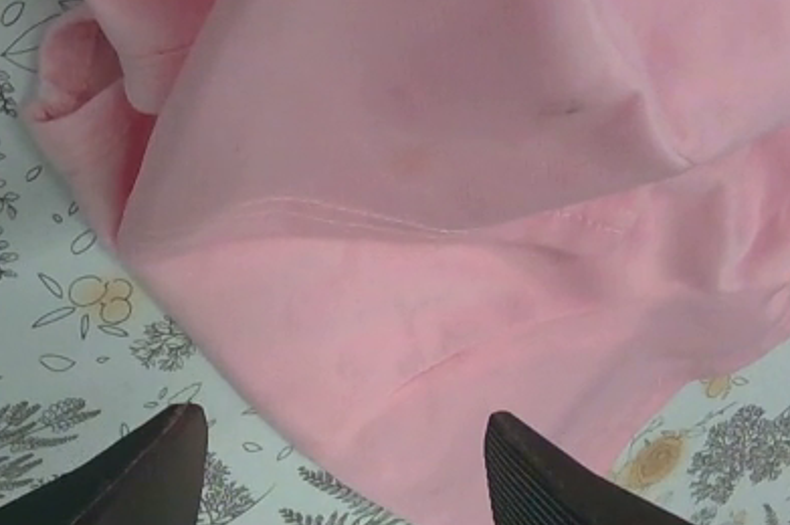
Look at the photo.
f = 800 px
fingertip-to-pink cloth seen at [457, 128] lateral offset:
right by 26 mm
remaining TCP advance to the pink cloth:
69 mm
